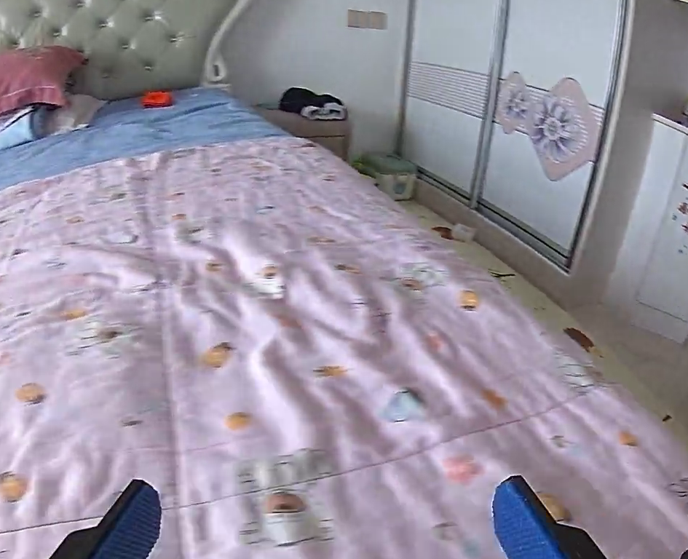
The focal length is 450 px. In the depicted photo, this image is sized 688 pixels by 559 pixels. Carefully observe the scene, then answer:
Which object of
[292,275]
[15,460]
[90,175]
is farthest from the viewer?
[90,175]

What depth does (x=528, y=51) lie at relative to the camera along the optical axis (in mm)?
1413

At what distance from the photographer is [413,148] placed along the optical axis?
2.174 meters

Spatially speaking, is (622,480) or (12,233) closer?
(622,480)

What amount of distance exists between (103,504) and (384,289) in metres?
0.254

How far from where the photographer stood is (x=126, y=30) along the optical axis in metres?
1.446

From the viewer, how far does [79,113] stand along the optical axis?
124.9 cm

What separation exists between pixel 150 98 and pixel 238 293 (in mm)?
1338

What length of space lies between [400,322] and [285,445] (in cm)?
13.6

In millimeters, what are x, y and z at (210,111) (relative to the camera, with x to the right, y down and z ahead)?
(-376, -502, 1207)

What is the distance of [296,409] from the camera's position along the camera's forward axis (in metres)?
0.234

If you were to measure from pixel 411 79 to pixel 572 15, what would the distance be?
39.26 inches

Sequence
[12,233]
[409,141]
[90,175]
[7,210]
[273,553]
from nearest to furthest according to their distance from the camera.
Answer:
1. [273,553]
2. [12,233]
3. [7,210]
4. [90,175]
5. [409,141]

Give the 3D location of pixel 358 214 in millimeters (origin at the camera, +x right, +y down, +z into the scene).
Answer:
(17, -75, 512)

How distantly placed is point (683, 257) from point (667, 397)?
1.607 feet

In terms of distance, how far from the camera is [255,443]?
21.1 cm

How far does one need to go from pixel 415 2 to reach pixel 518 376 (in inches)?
86.50

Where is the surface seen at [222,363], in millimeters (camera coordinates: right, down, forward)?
(-75, 51, 267)

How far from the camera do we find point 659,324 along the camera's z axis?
1.340m

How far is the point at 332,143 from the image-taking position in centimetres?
179.1

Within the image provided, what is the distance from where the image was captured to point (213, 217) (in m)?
0.477

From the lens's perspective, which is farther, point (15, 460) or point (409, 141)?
point (409, 141)

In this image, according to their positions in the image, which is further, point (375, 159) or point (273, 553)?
point (375, 159)
